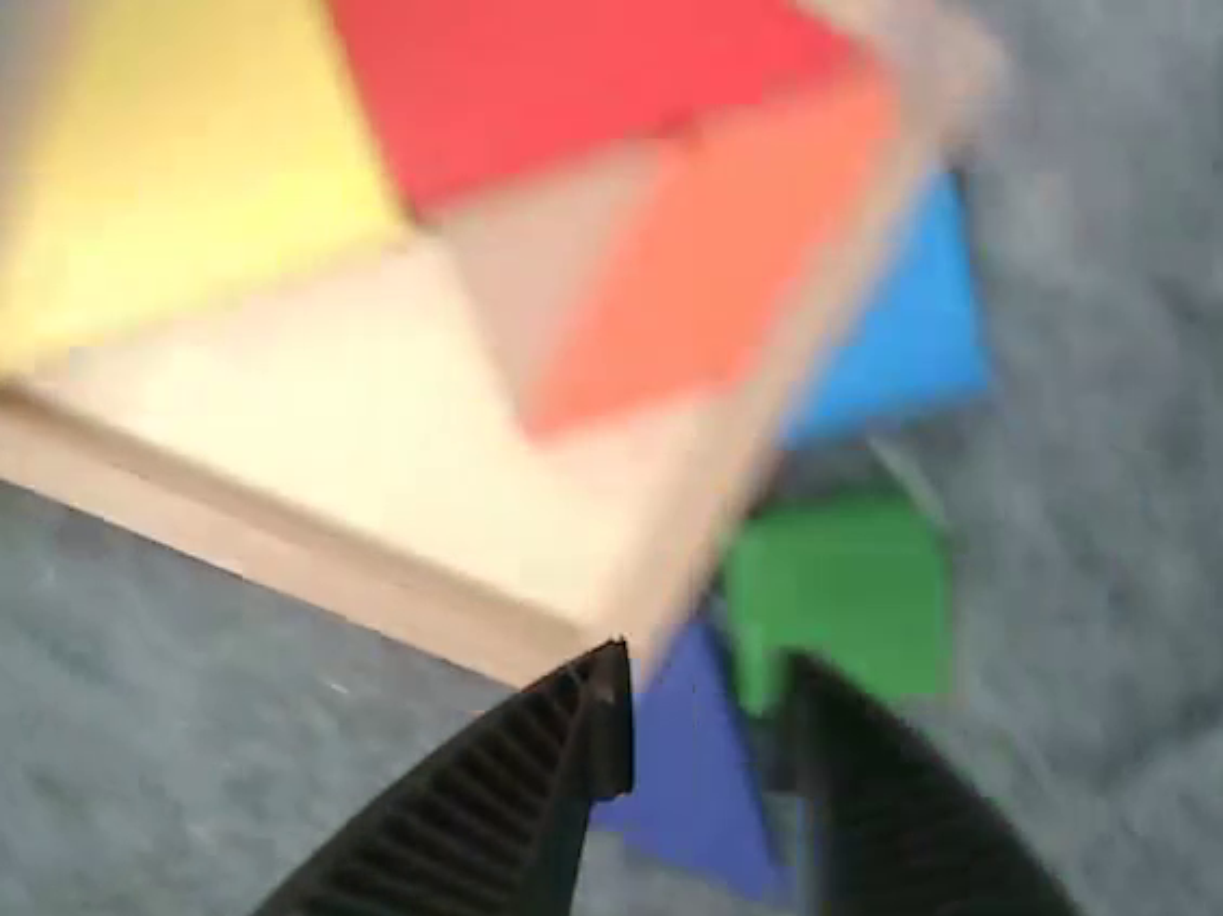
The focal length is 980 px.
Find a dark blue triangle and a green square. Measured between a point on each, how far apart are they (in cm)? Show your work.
Dark blue triangle: pixel (695, 813), depth: about 17.3 cm
Green square: pixel (838, 579), depth: about 16.0 cm
Difference across the image: about 4.8 cm
Depth difference = 17.3 - 16.0 = 1.3 cm
Total distance = sqrt(difference across the image^2 + depth difference^2) = sqrt(4.8^2 + 1.3^2) = 5.0 cm
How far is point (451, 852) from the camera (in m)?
0.091
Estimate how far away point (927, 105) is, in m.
0.136
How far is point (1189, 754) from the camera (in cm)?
18.0
